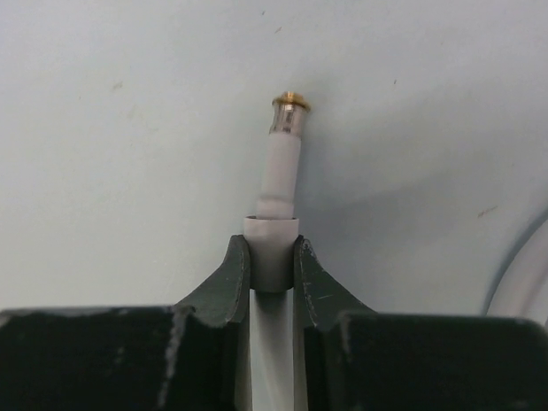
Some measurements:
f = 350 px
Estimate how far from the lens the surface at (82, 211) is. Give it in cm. Depth: 15.5 cm.
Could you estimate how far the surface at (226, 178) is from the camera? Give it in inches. Close to 6.1 in.
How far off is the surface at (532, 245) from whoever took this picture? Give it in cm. That's 15.3 cm.
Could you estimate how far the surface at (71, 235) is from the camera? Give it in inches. About 6.1 in.
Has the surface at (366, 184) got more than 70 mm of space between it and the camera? yes
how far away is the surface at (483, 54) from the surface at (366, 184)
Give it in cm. My estimate is 8.0 cm.
